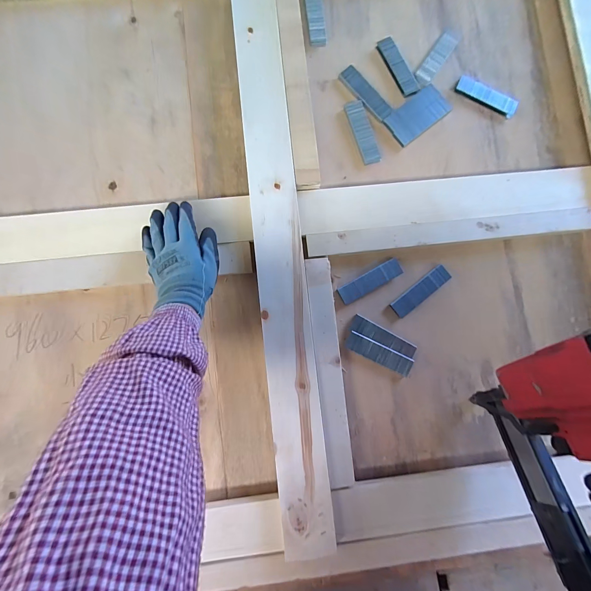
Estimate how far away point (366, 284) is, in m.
0.438
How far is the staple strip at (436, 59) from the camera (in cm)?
48.0
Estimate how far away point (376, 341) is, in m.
0.431
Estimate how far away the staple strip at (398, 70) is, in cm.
47.5
